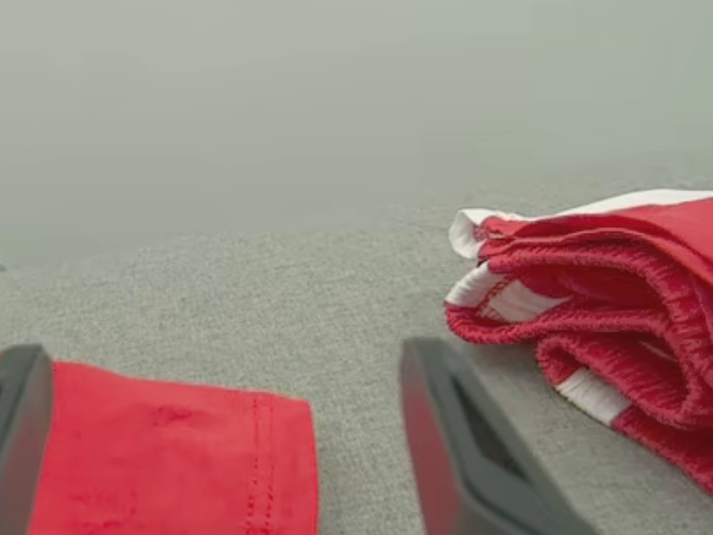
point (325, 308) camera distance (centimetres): 35.2
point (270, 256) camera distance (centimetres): 40.4
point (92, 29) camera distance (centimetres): 64.0
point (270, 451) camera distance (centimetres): 23.5
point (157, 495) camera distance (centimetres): 21.7
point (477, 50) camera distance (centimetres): 73.4
